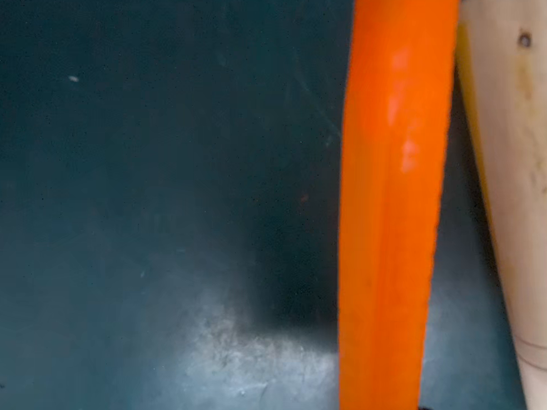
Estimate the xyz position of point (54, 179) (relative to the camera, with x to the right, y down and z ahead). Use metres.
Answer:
(-0.054, -0.005, 0.111)

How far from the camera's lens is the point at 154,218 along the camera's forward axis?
0.110 meters

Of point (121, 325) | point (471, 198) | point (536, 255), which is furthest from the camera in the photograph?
point (121, 325)

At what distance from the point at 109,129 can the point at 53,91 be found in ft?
0.047

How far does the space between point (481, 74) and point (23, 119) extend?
0.110m

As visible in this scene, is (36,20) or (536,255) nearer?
(536,255)

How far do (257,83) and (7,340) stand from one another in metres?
0.101

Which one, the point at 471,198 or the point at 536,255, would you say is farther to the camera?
the point at 471,198

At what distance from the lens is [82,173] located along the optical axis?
110 mm

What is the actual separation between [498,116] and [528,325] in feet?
0.162

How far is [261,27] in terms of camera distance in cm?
9.7

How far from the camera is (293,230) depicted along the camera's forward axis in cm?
10.6

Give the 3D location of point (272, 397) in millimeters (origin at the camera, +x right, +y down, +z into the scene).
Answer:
(0, 58, 119)

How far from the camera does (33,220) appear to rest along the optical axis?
11.5 cm

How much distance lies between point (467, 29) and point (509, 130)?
0.87 inches

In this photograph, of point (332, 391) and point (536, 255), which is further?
point (332, 391)

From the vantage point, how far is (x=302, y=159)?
102 millimetres

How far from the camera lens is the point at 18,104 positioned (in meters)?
0.108

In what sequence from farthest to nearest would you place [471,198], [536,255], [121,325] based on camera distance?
1. [121,325]
2. [471,198]
3. [536,255]

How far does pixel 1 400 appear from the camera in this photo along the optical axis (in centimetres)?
12.9

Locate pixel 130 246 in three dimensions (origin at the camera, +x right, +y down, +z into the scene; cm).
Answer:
(-3.8, 1.1, 11.3)

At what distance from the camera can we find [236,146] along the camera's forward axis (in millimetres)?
103
